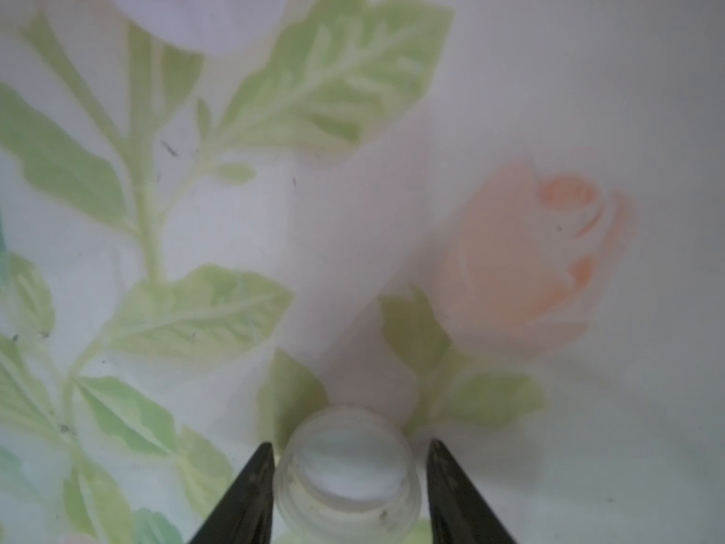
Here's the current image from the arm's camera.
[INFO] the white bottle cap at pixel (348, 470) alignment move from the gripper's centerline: left: 0.1 cm, then down: 0.6 cm
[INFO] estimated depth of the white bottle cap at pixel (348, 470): 9.7 cm
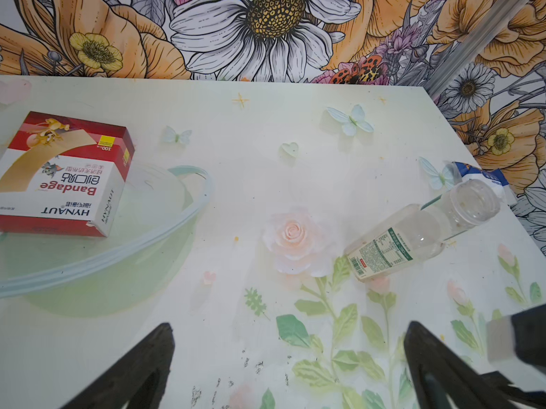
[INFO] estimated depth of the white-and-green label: 30.3 cm
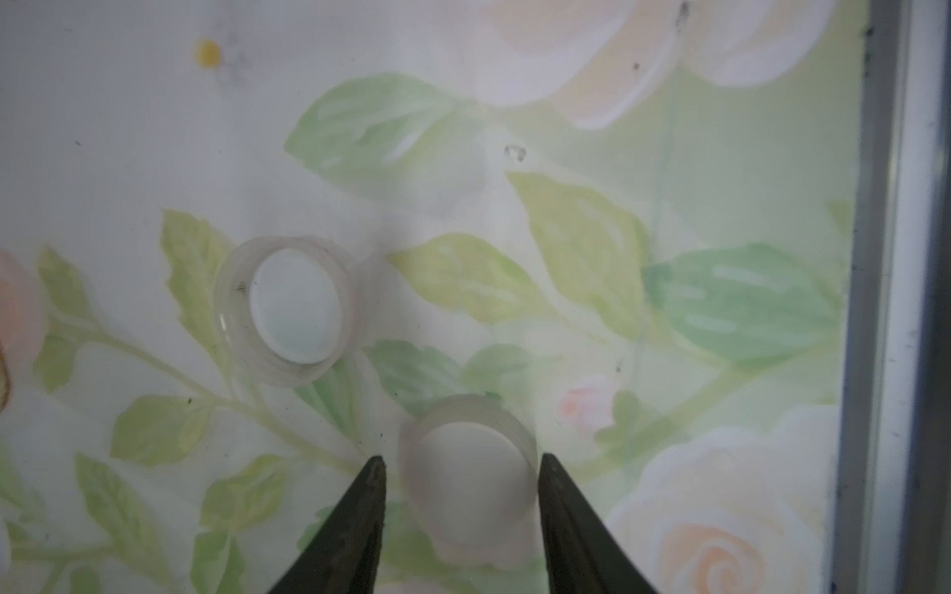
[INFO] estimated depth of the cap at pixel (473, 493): 9.5 cm
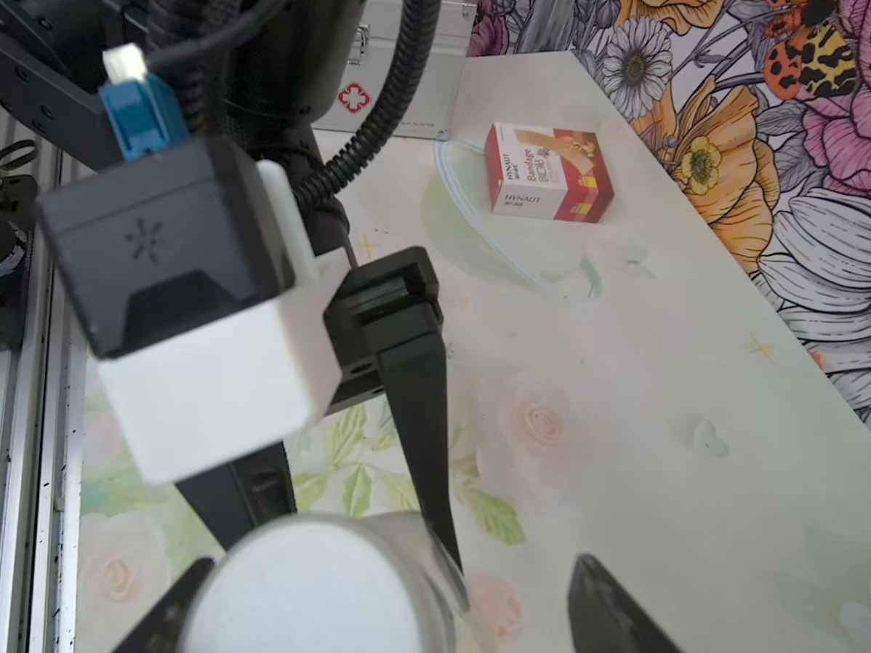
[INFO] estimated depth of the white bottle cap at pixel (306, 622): 7.1 cm
